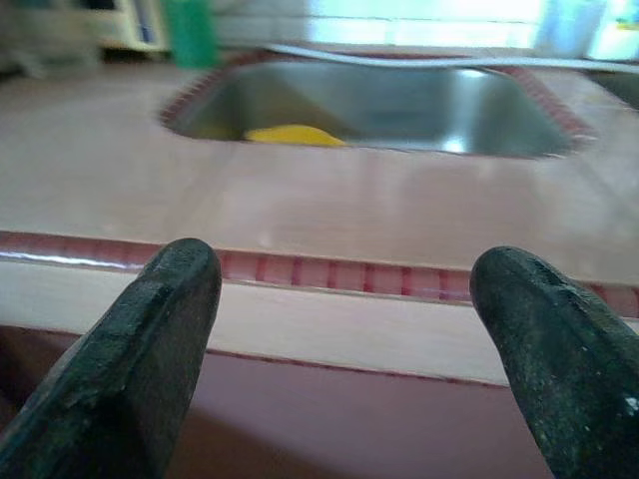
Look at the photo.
**Question:** Which is nearer to us in this shot, the spot at pixel (403, 159) or the spot at pixel (329, 311)?
(a) the spot at pixel (329, 311)
(b) the spot at pixel (403, 159)
**Answer:** (a)

**Question:** Using depth, how far is the spot at pixel (329, 311) from the spot at pixel (181, 381)?
(a) 14.9 centimeters
(b) 7.1 centimeters
**Answer:** (a)

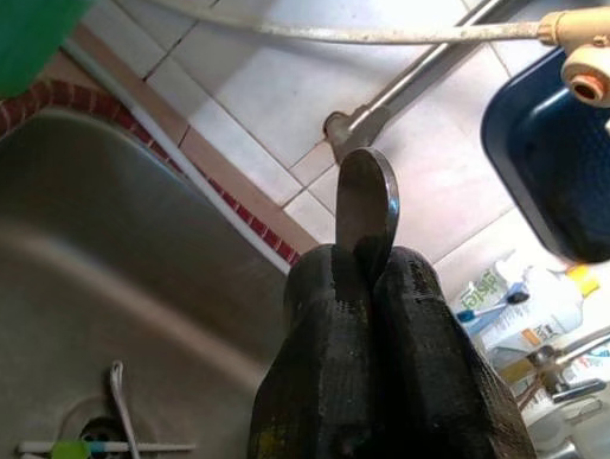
**Question:** Which is nearer to us in this shot, the spot at pixel (403, 170) or the spot at pixel (351, 286)?
(a) the spot at pixel (351, 286)
(b) the spot at pixel (403, 170)
**Answer:** (a)

**Question:** Using depth, how far is the spot at pixel (403, 170) from the spot at pixel (351, 286)?
(a) 82.8 centimeters
(b) 46.2 centimeters
(c) 25.8 centimeters
(d) 148.5 centimeters
**Answer:** (b)

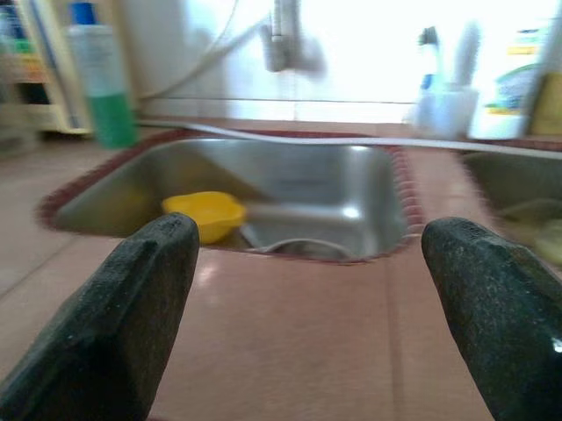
**Question:** Which is nearer to us in this shot, the spot at pixel (386, 174) or the spot at pixel (473, 242)?
(a) the spot at pixel (473, 242)
(b) the spot at pixel (386, 174)
**Answer:** (a)

**Question:** Using depth, how far is the spot at pixel (216, 126) from the spot at pixel (154, 294)?
(a) 60.3 centimeters
(b) 99.8 centimeters
**Answer:** (a)

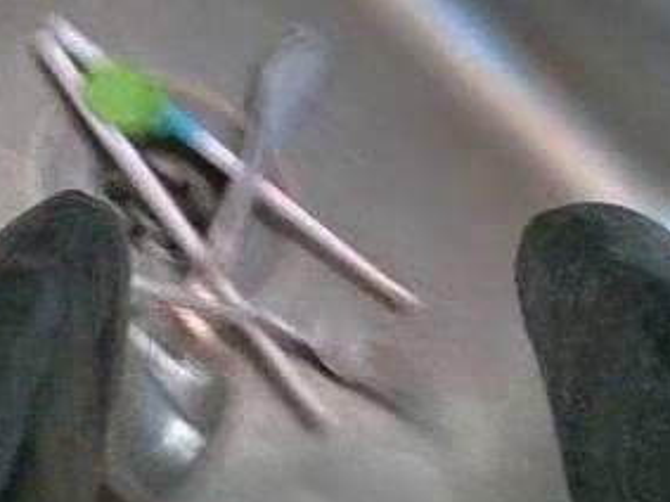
**Question:** Which is nearer to us in this shot, the spot at pixel (401, 150) or the spot at pixel (86, 152)?
(a) the spot at pixel (86, 152)
(b) the spot at pixel (401, 150)
**Answer:** (a)

**Question:** Using depth, how far is the spot at pixel (626, 22) from the spot at pixel (86, 152)?
(a) 9.1 centimeters
(b) 19.5 centimeters
**Answer:** (b)

